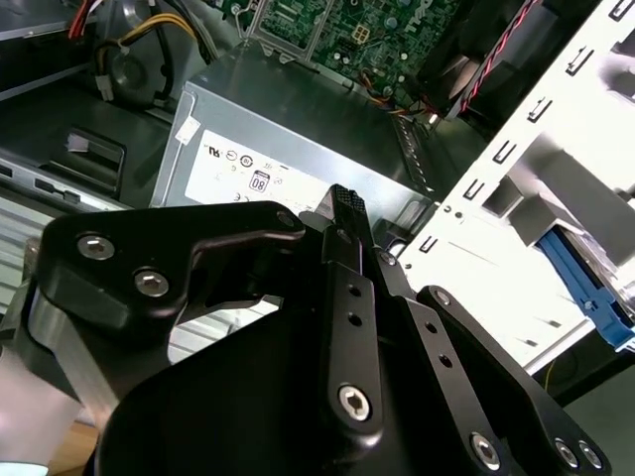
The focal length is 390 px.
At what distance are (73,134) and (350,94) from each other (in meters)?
0.195

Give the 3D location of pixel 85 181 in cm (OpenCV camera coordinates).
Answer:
(-12.8, -3.0, 21.6)

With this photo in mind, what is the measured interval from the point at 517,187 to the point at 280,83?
0.253 m

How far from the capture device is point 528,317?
47.2 centimetres

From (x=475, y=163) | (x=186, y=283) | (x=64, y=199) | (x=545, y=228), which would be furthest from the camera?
(x=545, y=228)

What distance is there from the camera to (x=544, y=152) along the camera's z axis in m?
0.350

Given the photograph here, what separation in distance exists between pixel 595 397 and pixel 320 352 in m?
2.201

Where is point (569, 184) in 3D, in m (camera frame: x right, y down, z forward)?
(0.210, -0.043, 0.323)

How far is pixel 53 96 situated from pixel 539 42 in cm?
33.3

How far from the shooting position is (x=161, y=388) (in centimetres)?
6.1

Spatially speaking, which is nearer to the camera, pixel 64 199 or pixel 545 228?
pixel 64 199

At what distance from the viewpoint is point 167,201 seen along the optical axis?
0.223 metres

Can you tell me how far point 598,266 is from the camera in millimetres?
313

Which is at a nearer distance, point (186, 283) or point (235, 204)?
point (186, 283)

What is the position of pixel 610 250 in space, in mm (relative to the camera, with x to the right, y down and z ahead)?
(195, 9, 256)

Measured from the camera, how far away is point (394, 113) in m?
0.318

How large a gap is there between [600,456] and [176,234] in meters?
0.101

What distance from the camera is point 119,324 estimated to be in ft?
0.220

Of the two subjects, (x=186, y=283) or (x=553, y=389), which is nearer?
(x=186, y=283)

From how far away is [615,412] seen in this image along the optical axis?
1.655 meters

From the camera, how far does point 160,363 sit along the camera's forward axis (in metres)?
0.070

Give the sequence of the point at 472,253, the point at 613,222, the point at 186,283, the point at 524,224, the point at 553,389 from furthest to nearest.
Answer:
the point at 553,389 > the point at 472,253 > the point at 524,224 > the point at 613,222 > the point at 186,283

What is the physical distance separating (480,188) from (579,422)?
2154 mm
